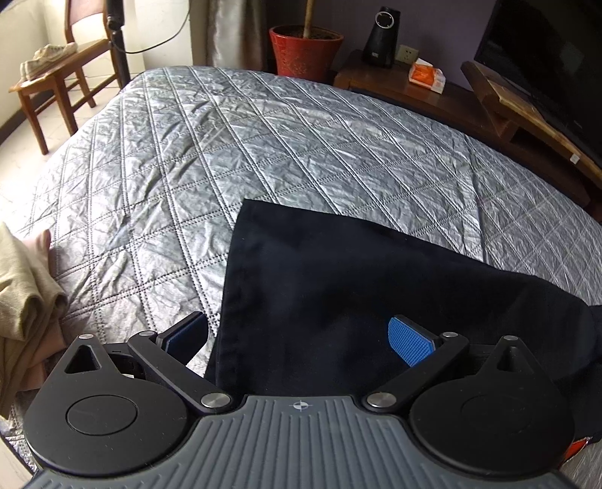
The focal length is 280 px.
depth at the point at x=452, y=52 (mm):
839
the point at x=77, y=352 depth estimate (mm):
71
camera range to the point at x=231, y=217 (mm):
264
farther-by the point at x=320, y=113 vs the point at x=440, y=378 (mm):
298
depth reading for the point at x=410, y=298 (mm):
234
